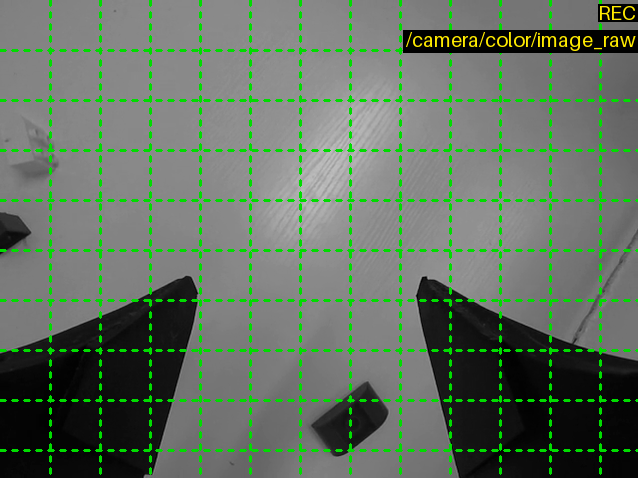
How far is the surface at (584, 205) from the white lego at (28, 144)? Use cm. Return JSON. {"value_cm": 50.6}
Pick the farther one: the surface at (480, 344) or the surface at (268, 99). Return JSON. {"value": "surface at (268, 99)"}
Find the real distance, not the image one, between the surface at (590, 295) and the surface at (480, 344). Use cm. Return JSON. {"value_cm": 37.3}
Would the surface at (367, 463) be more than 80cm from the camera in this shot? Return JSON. {"value": false}
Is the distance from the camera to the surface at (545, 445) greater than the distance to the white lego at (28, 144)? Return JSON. {"value": false}
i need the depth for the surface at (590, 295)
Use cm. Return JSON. {"value_cm": 38.5}
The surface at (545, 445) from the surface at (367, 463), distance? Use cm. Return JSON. {"value_cm": 32.5}
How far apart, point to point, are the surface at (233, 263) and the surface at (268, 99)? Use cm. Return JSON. {"value_cm": 15.5}
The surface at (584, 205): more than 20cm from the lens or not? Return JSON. {"value": true}
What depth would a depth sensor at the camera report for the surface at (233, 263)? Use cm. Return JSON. {"value_cm": 34.7}
